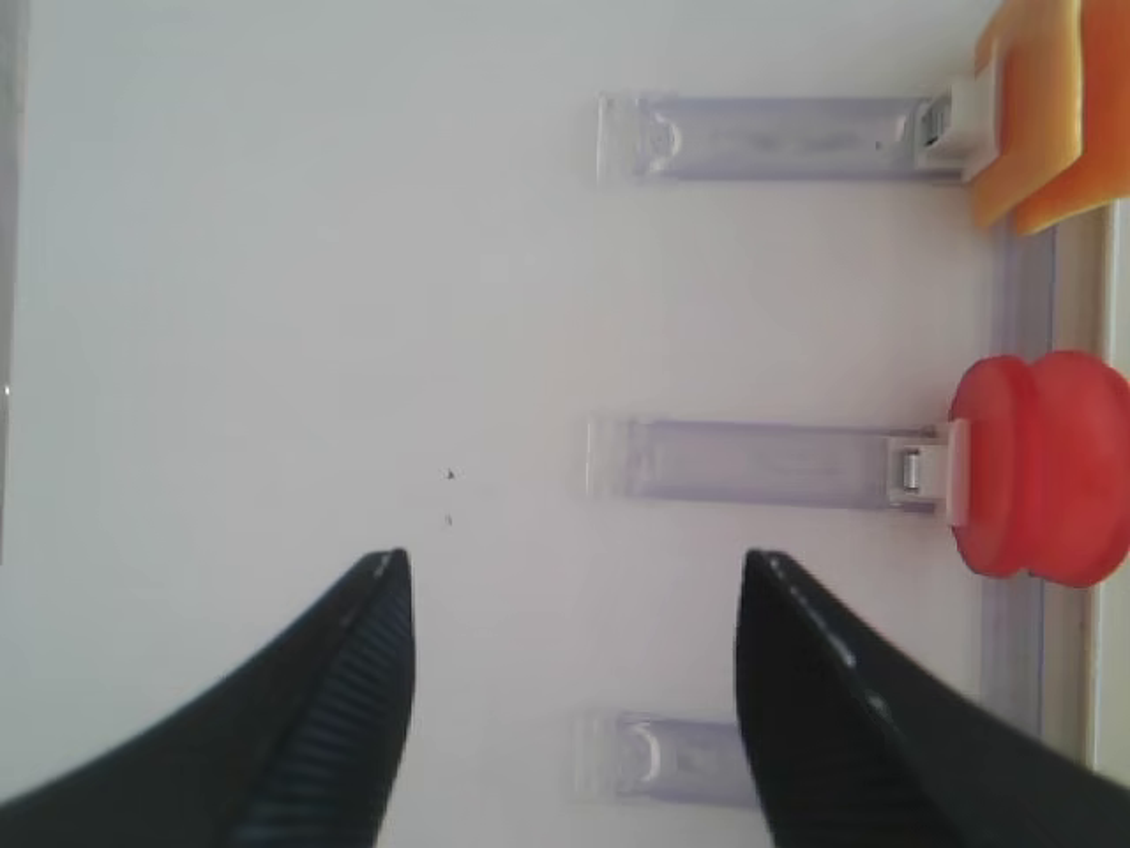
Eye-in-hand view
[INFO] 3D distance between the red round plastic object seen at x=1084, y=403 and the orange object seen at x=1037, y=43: 125 millimeters
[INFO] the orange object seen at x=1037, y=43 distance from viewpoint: 300 millimeters
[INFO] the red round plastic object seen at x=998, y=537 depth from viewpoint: 297 millimeters
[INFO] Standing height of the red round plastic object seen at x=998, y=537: 78 millimeters
